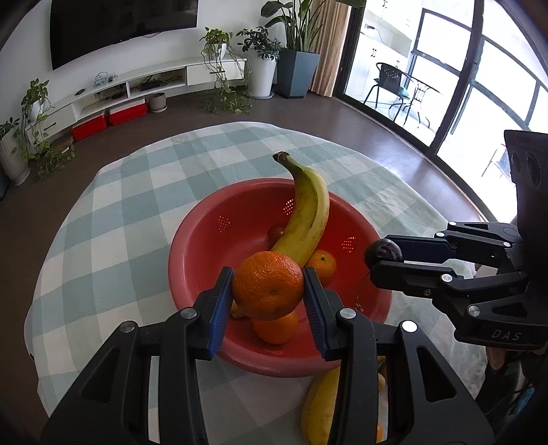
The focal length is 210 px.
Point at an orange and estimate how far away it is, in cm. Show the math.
Position in the image: (269, 281)
Edges: (232, 285), (303, 285)
Size in the image = 303 - 232 = 71 px
True size ~ 3.6 cm
Depth = focal length * true size / size in the image = 210 * 3.6 / 71 = 10.6 cm
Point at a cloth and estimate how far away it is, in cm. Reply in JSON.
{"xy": [103, 275], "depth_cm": 18.0}
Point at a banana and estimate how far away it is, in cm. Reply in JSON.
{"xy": [303, 232], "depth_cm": 19.0}
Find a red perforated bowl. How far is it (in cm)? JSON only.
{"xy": [227, 227], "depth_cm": 21.9}
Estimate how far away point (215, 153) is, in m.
0.346
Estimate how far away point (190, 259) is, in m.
0.165
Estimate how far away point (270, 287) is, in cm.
9.8
